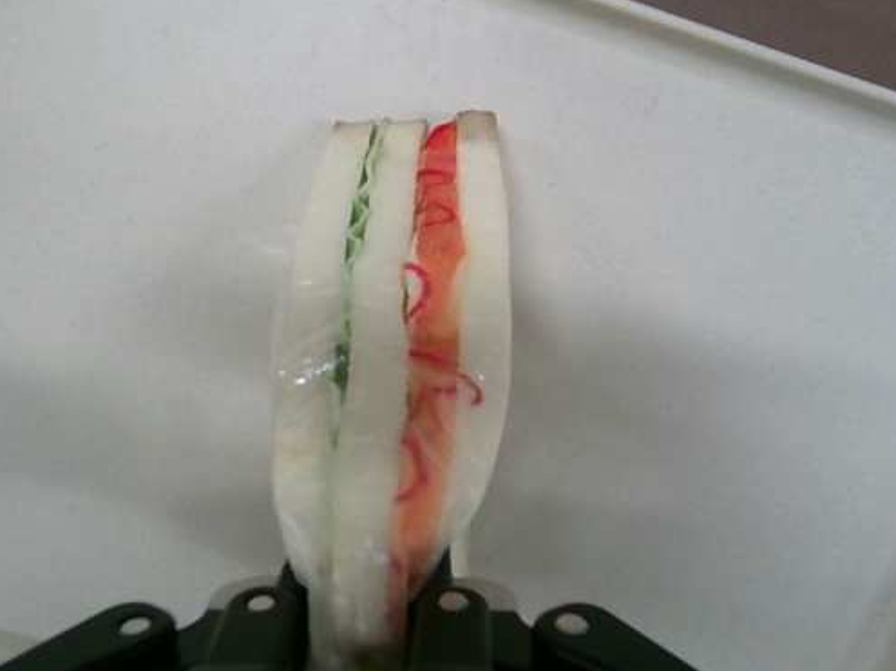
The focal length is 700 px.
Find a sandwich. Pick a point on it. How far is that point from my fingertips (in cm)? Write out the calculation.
Where the fingertips would meet: pixel (380, 547), depth ~ 16.3 cm
Sandwich: pixel (391, 368), depth ~ 13.8 cm
Ahead = object depth - fingertip depth = 13.8 - 16.3 = -2.5 cm
Right of the fingertips ~ 0.4 cm
Down from the fingertips ~ -4.3 cm
Straight-line distance = sqrt(ahead**2 + right**2 + down**2) = sqrt((-2.5)**2 + 0.4**2 + (-4.3)**2) = 5.0 cm
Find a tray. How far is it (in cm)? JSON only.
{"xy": [66, 241], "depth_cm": 21.1}
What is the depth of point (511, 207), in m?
0.21
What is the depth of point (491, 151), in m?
0.18
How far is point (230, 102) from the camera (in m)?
0.20
